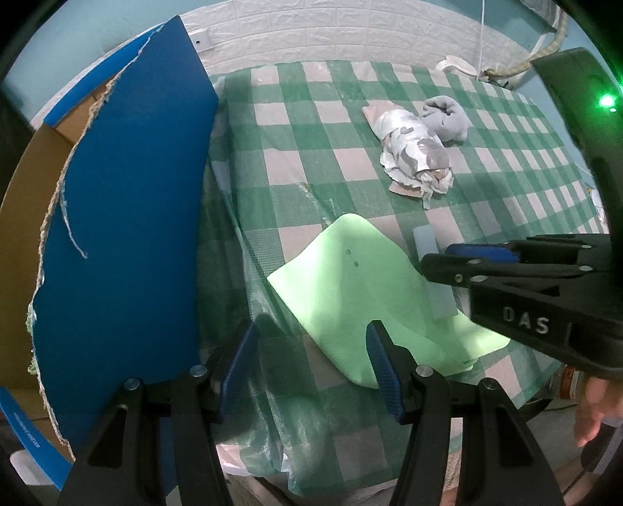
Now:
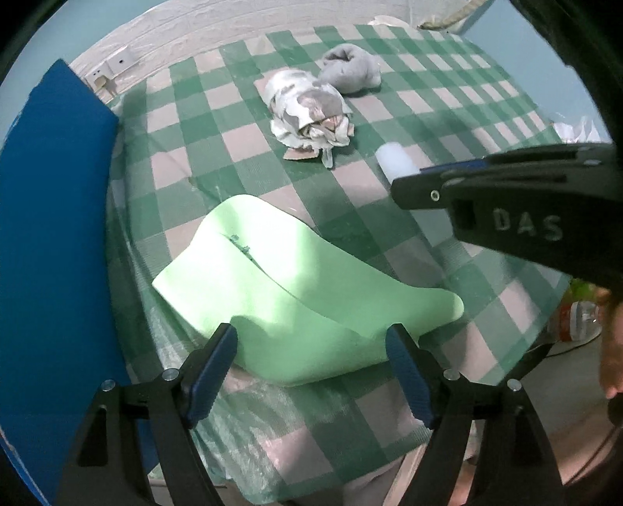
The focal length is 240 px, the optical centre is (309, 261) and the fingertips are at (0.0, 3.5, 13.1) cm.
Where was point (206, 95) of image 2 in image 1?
[315, 105]
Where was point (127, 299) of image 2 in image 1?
[220, 284]
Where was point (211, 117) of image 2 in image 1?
[322, 130]
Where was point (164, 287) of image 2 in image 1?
[279, 283]
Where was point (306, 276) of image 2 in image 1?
[401, 297]
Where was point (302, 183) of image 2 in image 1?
[402, 217]
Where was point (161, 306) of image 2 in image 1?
[271, 300]
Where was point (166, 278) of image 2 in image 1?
[284, 275]
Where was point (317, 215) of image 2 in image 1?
[412, 247]
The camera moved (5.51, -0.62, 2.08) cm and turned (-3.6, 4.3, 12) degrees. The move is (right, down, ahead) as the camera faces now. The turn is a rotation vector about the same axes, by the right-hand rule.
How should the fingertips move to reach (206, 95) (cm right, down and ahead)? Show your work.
Same point in image 1: (315, 105)
Lens distortion: too large to triangulate
Estimated depth ≈ 16.8 cm
Right of the camera ≈ -9.7 cm
Down from the camera ≈ -15.6 cm
From the fingertips = (right, down, depth) − fingertips = (-9.7, -15.6, 16.8) − (0.0, 3.5, 13.1) = (-9.7, -19.1, 3.7) cm
Is that point where the fingertips would close? no
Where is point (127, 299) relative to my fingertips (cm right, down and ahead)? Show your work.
Same point in image 1: (220, 284)
Lens distortion: too large to triangulate
Estimated depth ≈ 12.2 cm
Right of the camera ≈ -12.0 cm
Down from the camera ≈ 2.5 cm
From the fingertips = (right, down, depth) − fingertips = (-12.0, 2.5, 12.2) − (0.0, 3.5, 13.1) = (-12.0, -1.0, -0.9) cm
Is that point where the fingertips would close? no
